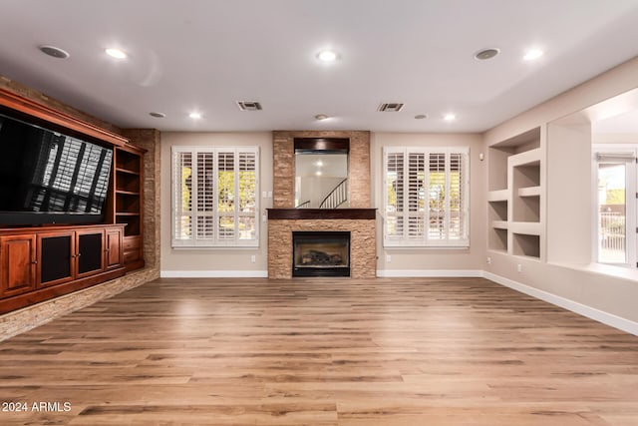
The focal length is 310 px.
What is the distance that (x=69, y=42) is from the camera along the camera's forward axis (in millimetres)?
2773

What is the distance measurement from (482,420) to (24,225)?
455cm

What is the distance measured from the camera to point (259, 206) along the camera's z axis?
5.89m

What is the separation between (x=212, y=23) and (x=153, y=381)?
2728 millimetres

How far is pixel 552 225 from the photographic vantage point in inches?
165

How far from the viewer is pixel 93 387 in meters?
2.08

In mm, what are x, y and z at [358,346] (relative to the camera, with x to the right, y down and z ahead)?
(345, 1171, 2725)

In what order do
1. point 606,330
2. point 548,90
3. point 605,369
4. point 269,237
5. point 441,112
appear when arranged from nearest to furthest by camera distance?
point 605,369
point 606,330
point 548,90
point 441,112
point 269,237

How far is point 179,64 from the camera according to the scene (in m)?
3.20

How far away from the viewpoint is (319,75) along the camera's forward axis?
3418mm

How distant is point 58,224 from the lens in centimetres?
378

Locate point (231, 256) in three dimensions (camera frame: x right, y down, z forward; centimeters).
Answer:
(-165, 83, 589)

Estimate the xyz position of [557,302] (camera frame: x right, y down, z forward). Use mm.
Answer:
(3085, 1159, 4016)

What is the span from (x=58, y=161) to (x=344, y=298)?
389 centimetres

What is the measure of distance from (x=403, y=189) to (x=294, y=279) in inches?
104

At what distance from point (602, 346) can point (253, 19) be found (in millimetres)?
4078

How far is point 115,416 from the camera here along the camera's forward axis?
178cm

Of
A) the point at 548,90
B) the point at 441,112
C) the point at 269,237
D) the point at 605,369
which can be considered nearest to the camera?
the point at 605,369

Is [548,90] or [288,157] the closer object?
[548,90]

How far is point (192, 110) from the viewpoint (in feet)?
15.2

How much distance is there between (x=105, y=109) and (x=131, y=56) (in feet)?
6.79

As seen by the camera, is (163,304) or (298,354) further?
(163,304)

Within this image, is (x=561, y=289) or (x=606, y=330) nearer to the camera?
(x=606, y=330)
